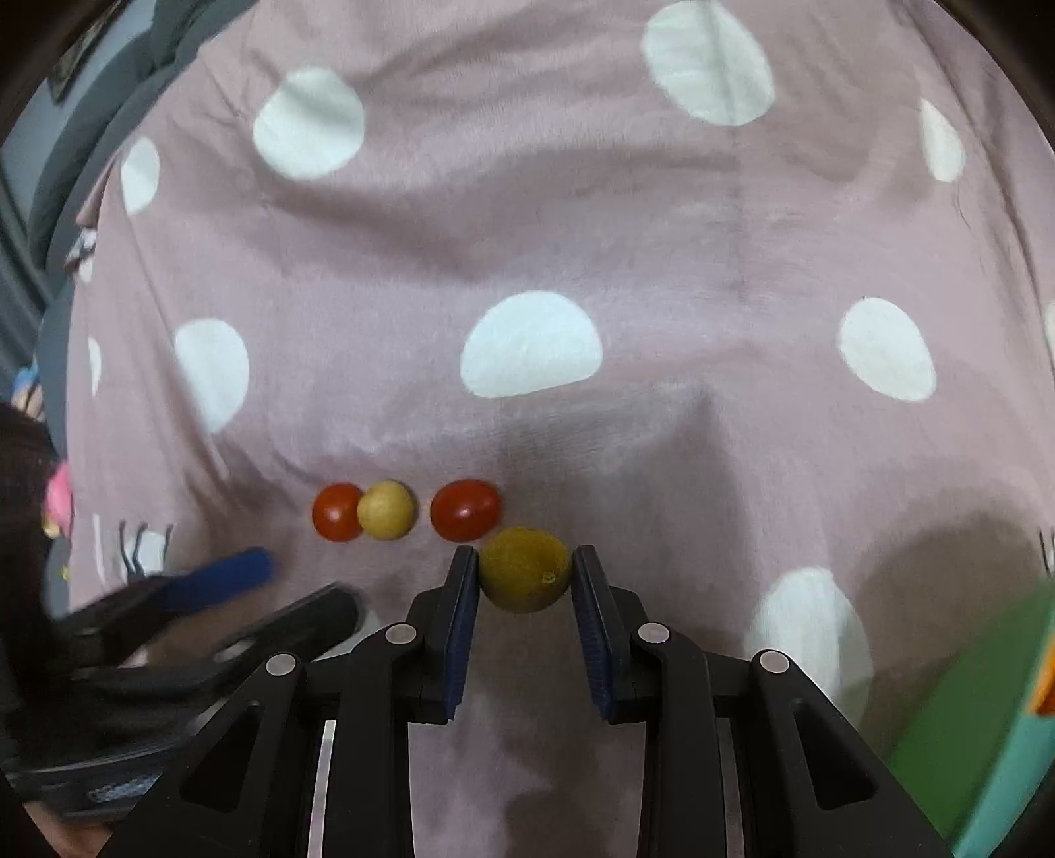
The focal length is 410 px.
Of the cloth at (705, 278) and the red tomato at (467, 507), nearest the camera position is the red tomato.
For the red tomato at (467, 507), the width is 30 mm.
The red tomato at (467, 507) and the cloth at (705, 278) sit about 160 mm from each other.
